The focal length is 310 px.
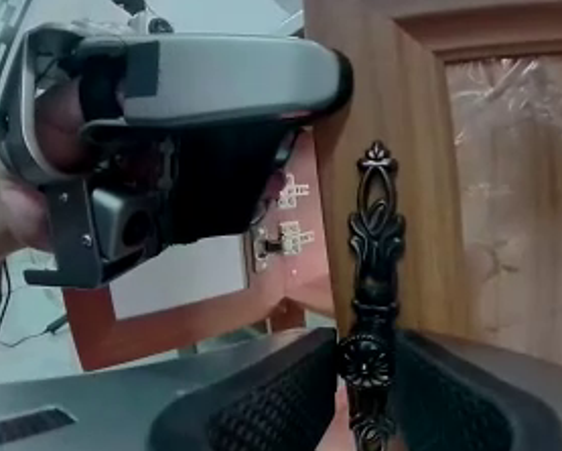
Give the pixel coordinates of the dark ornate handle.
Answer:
(372, 281)

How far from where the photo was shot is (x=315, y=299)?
0.456 meters

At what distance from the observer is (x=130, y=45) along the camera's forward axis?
0.097 meters

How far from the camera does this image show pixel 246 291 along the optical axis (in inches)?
17.38

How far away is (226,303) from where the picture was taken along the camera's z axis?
16.74 inches

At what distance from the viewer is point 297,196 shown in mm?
491

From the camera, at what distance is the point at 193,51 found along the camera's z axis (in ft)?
0.305

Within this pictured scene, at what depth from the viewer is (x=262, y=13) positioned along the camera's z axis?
12.950 feet
